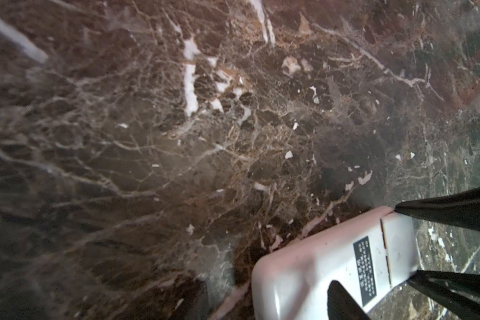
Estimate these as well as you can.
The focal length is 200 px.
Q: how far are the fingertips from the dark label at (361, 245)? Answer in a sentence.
I estimate 2.9 in.

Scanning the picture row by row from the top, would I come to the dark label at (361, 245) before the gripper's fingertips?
Yes.

